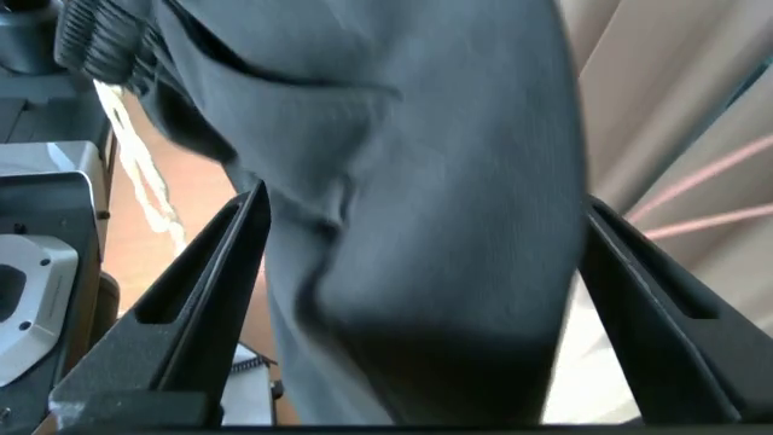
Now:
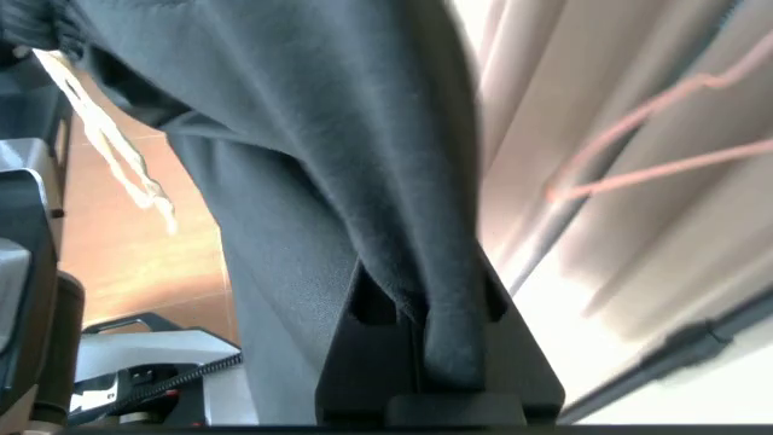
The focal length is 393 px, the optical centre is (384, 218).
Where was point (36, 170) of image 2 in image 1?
[87, 173]
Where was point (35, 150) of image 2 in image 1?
[87, 153]
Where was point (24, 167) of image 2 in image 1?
[77, 169]
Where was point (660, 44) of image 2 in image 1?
[698, 79]
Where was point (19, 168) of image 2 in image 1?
[72, 170]
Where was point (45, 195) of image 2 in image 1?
[93, 197]
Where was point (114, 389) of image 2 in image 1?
hidden
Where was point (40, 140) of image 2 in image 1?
[92, 144]
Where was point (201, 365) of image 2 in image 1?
hidden
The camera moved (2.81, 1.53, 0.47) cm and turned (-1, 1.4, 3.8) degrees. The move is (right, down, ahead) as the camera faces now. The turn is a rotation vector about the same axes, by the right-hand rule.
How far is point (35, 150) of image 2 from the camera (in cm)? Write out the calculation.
In image 1: (87, 153)
Lens distortion: small
Corrected for the turn = (87, 153) rotated by (1, -1.4, -3.8) degrees = (67, 165)
Shift in x = 67 - 35 = 32 px
Pixels from centre = 67 - 384 = -317 px
Depth = (focal length · move right - pixels from centre · move ahead) / shift = (393 · 2.81 - (-317) · 0.47) / 32 = (1104.33 - (-148.99)) / 32 = 1253.32 / 32 = 39.2 cm
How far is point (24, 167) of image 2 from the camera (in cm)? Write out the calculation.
In image 1: (77, 169)
Lens distortion: small
Corrected for the turn = (77, 169) rotated by (1, -1.4, -3.8) degrees = (58, 182)
Shift in x = 58 - 24 = 34 px
Pixels from centre = 58 - 384 = -326 px
Depth = (focal length · move right - pixels from centre · move ahead) / shift = (393 · 2.81 - (-326) · 0.47) / 34 = (1104.33 - (-153.22)) / 34 = 1257.55 / 34 = 37.0 cm
